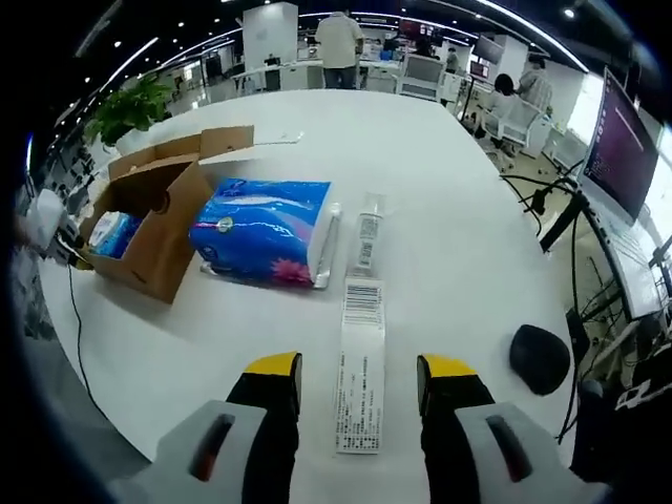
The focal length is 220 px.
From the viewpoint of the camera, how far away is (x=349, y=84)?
2.064 metres

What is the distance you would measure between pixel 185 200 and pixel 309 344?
0.685 ft

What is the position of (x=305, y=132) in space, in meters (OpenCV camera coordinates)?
(-0.107, -0.277, 0.434)

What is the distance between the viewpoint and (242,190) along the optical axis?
8.05 inches

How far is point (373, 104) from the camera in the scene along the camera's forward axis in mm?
612

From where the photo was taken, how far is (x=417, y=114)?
1.896 feet

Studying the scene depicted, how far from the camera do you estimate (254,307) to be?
7.74 inches

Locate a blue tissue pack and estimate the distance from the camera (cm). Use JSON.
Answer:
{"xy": [264, 228], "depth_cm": 17.5}

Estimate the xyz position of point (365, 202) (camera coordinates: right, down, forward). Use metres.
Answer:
(0.015, -0.061, 0.245)

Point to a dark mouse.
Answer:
(541, 358)

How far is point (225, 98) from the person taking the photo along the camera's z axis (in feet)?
10.807

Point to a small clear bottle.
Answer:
(368,227)

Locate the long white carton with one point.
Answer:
(359, 361)

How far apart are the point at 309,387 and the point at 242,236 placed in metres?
0.140

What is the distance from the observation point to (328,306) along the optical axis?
0.203 meters

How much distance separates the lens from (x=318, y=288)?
0.211 m

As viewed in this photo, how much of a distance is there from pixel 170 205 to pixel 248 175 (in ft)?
0.577

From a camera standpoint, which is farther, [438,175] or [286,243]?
[438,175]

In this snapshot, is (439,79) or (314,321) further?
(439,79)

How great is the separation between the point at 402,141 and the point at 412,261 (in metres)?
0.320

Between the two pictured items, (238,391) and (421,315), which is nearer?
(238,391)
